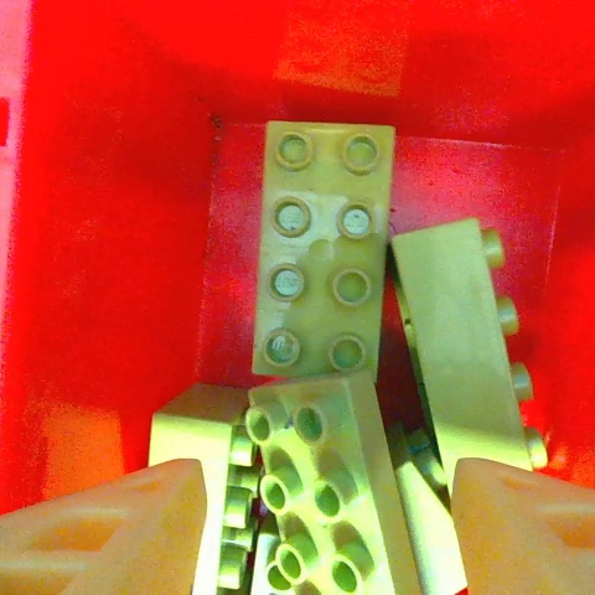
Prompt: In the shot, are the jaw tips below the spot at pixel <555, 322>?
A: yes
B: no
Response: A: yes

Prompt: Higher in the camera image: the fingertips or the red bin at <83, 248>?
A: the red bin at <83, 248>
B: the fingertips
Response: A: the red bin at <83, 248>

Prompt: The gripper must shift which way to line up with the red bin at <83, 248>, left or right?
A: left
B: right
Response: A: left

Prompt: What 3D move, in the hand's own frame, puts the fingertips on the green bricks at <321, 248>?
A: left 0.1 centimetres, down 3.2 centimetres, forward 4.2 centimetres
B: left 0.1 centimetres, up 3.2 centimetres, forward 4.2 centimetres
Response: B: left 0.1 centimetres, up 3.2 centimetres, forward 4.2 centimetres

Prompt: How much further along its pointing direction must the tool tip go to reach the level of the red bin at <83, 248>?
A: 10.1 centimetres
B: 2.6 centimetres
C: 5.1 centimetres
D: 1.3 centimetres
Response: D: 1.3 centimetres

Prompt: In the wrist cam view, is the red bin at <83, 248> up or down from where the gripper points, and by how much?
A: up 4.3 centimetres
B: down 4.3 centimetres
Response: A: up 4.3 centimetres

